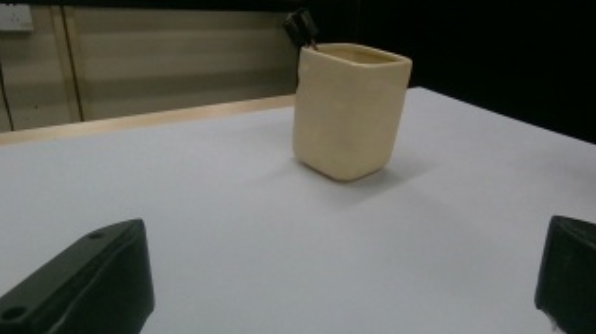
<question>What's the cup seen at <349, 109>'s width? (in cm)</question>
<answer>Best guess: 10.0 cm.</answer>
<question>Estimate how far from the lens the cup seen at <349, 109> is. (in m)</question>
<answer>The camera is 0.345 m from the cup seen at <349, 109>.</answer>
